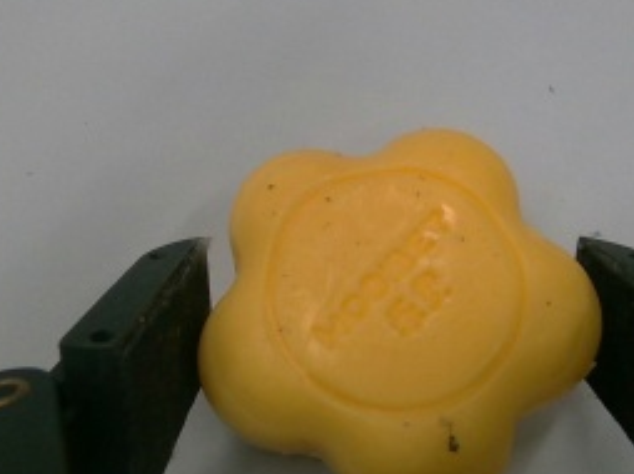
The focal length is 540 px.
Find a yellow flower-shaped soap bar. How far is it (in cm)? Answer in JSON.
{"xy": [403, 323], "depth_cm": 7.9}
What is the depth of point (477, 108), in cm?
13.3
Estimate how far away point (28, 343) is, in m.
0.116
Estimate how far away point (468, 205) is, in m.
0.084
